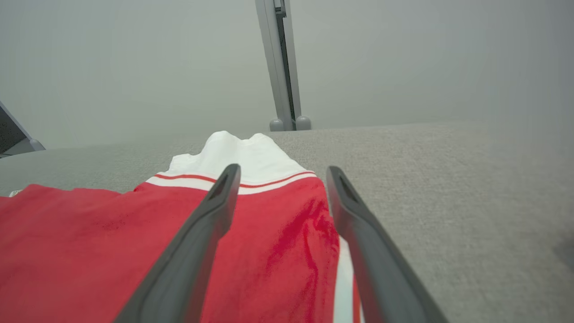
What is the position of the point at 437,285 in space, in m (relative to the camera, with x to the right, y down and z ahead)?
(0.080, 0.066, 0.111)

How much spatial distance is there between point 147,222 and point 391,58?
515mm

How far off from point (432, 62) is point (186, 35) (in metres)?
0.537

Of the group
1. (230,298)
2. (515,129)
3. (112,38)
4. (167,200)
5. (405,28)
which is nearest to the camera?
(230,298)

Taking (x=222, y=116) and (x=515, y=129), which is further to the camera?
(x=222, y=116)

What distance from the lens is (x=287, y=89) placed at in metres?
0.542

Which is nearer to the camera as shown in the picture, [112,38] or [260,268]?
[260,268]

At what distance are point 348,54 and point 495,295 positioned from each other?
473 millimetres

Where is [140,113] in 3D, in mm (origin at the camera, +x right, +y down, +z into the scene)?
(-415, -130, 626)

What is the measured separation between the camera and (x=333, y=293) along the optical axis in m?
0.112

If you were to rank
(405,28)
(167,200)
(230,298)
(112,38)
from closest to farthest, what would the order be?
(230,298) < (167,200) < (405,28) < (112,38)

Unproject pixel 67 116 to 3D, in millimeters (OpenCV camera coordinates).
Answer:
(-691, -134, 675)

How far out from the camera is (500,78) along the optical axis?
0.441 m

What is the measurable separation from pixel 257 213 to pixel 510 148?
241 millimetres

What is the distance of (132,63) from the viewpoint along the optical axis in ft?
1.785

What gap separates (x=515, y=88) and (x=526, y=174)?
439 millimetres

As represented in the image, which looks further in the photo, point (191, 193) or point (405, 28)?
point (405, 28)

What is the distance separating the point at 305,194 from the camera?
16.1 centimetres

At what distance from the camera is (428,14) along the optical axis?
408 millimetres

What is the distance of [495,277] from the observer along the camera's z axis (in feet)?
0.361

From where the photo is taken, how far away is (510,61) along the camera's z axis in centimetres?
42.0

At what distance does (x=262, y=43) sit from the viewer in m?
0.481

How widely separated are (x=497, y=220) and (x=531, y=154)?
109 mm
